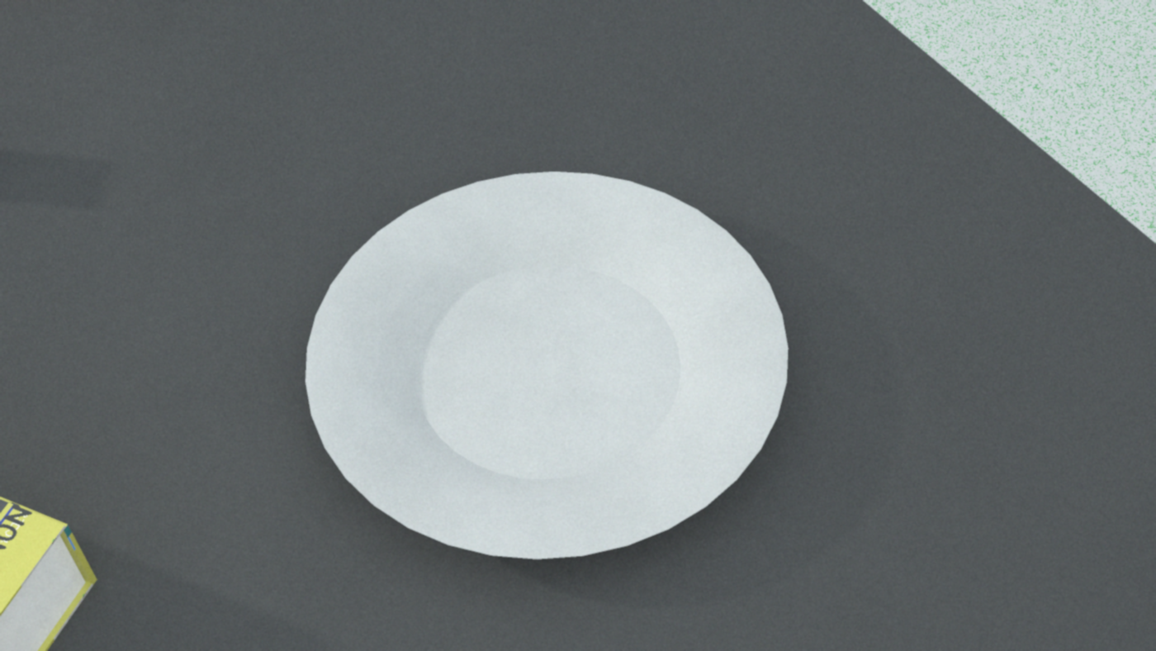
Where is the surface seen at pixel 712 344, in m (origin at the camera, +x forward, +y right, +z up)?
(0.521, 0.043, -0.006)

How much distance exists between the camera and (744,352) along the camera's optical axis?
0.516 m

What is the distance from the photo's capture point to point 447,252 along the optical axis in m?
0.547

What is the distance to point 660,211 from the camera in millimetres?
551

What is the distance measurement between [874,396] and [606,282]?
9.6cm

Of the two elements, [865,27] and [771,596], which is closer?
[771,596]

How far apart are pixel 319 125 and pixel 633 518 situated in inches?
8.21

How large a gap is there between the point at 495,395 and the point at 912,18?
4.923 feet

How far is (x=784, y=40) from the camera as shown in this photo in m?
0.620

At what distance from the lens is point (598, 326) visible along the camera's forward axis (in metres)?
0.534

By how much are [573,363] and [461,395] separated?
37 mm

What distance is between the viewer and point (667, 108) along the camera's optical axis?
23.62 inches

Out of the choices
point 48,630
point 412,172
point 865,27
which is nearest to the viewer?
point 48,630

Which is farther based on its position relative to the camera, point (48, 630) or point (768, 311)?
point (768, 311)

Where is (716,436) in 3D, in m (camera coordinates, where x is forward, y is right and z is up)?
(0.497, 0.042, -0.034)

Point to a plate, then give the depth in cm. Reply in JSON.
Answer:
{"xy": [547, 365], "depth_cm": 52.5}

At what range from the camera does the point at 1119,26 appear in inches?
74.43

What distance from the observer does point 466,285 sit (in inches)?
21.47
